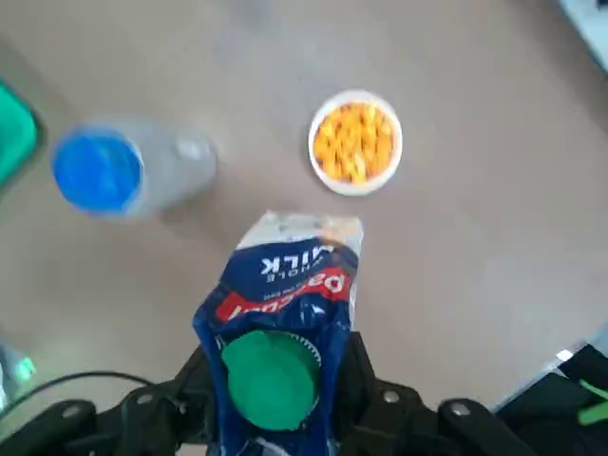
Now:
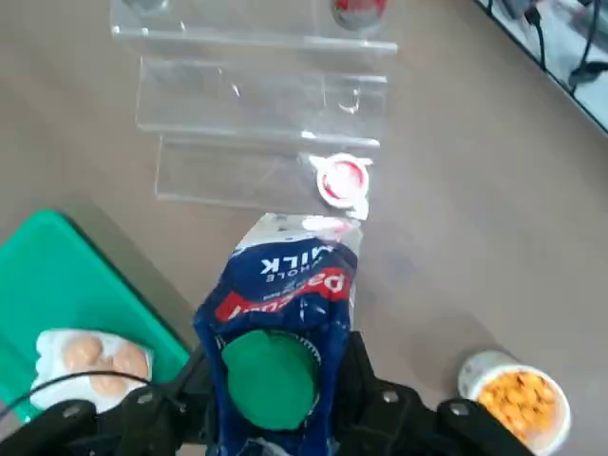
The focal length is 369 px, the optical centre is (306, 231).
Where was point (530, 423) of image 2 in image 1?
[371, 162]
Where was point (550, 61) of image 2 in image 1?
out of view
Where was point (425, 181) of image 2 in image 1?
out of view
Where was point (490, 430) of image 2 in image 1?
on the gripper
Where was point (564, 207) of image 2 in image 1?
out of view
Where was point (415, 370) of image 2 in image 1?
[272, 131]
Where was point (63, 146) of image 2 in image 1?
out of view
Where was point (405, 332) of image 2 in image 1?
[261, 89]
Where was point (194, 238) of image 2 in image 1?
out of view
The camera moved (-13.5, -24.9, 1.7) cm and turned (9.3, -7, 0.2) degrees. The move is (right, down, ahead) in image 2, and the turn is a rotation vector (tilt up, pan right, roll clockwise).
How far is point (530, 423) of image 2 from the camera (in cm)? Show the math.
In image 1: (371, 162)
Lens distortion: small
Without the rotation = (371, 162) rotated by (-9.3, 7, -0.2) degrees = (417, 221)
Parallax in y = 221 - 423 = -202 px
Pixels from centre = 221 - 231 = -10 px
Depth = (focal length × move down - pixels from centre × move ahead) / parallax = (369 × (-24.9) - (-10) × 1.7) / (-202) = (-9188.1 - (-17)) / (-202) = -9171.1 / (-202) = 45.4 cm
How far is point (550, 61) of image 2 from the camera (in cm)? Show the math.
In image 1: out of view, so can't triangulate
Depth by eye ≈ 46.7 cm
